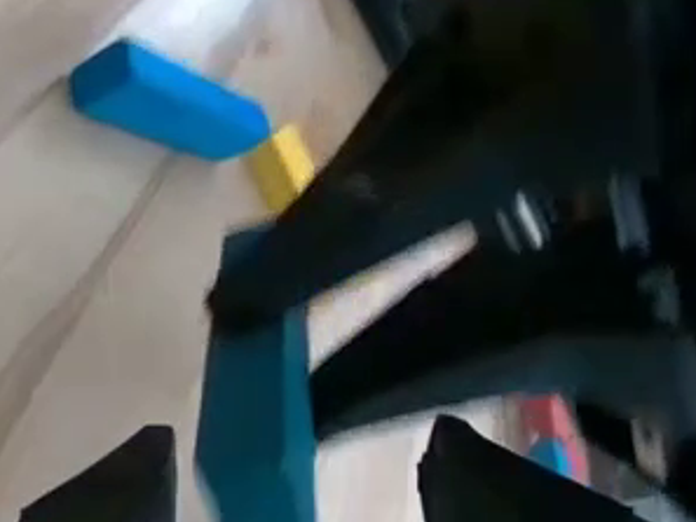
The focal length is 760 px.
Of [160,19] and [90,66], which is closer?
[90,66]

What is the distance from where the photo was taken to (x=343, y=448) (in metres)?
0.32

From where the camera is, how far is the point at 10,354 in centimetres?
17.6

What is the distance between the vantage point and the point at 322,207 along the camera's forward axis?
144mm

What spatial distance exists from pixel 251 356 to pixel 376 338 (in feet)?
0.13

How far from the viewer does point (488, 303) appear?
166 millimetres

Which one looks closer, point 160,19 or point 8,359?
point 8,359

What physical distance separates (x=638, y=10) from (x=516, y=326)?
0.06 metres

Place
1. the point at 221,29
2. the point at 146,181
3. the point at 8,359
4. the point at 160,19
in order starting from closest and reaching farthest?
the point at 8,359 → the point at 146,181 → the point at 160,19 → the point at 221,29

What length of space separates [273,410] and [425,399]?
39mm

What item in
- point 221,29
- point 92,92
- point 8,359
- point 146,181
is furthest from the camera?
point 221,29

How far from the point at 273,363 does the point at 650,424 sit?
0.265 ft

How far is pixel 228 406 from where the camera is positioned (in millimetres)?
124

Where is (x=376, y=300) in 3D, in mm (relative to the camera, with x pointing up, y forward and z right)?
(-21, 398, 13)

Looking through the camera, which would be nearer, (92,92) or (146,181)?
(92,92)

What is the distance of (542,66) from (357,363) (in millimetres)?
65

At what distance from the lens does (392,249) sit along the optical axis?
13.6 centimetres

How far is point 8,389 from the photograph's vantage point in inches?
6.75

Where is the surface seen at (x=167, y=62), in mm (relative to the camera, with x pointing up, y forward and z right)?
(63, 238, -57)

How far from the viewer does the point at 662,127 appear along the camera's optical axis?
0.430ft

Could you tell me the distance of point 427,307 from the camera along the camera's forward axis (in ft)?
0.55

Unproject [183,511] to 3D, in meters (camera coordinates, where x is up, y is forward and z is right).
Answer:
(-0.075, 0.216, -0.049)

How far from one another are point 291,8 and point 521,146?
0.31 metres
